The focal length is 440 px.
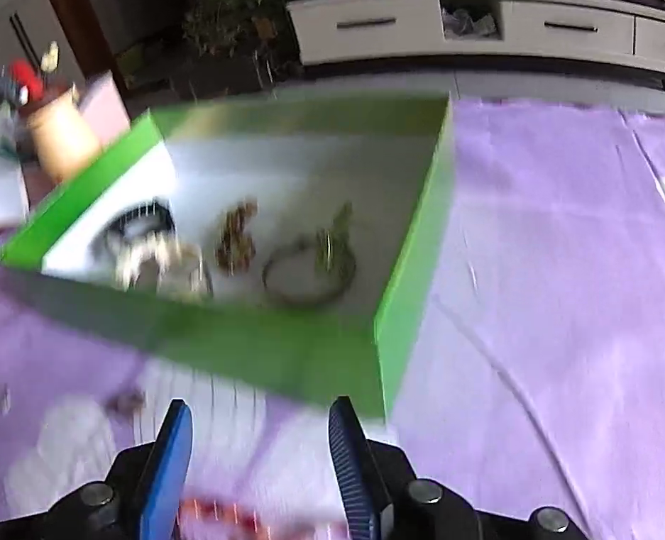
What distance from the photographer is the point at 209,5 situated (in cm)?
163.2

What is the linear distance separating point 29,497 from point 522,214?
1.218 feet

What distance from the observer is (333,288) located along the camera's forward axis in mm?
265

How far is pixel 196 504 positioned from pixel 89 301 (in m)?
0.13

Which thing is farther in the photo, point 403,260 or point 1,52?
point 1,52

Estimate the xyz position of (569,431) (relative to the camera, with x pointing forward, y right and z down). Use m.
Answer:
(0.177, 0.116, 0.073)

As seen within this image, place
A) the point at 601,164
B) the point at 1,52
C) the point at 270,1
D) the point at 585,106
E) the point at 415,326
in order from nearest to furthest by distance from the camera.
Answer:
1. the point at 415,326
2. the point at 601,164
3. the point at 585,106
4. the point at 270,1
5. the point at 1,52

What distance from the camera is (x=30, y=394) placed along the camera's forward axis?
0.790ft

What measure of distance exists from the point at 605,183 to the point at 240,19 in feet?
6.04

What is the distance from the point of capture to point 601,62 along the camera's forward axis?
56.97 inches

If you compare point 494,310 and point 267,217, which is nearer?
point 494,310

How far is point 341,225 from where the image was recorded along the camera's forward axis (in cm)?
30.1

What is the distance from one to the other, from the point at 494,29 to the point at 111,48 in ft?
8.14

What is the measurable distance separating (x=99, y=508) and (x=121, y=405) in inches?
7.36

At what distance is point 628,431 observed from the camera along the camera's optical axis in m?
0.17

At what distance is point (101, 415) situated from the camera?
22.3 centimetres

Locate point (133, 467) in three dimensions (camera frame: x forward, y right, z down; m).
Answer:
(0.080, -0.042, 0.043)

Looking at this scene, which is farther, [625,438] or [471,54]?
[471,54]

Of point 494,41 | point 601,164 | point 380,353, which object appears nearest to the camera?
point 380,353

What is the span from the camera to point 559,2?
1298 mm

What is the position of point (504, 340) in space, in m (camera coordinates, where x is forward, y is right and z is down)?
(0.221, 0.094, 0.036)

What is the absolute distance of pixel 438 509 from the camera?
70 millimetres

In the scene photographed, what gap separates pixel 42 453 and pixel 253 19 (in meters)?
1.93
